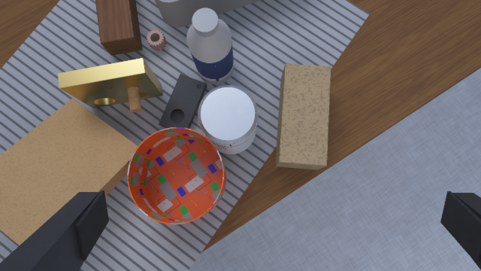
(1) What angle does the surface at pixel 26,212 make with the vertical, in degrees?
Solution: 66
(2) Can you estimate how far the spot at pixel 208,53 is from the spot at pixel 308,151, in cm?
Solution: 17.9
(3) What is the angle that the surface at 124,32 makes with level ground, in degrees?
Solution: 0
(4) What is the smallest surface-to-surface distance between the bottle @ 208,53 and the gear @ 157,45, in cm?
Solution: 5.7
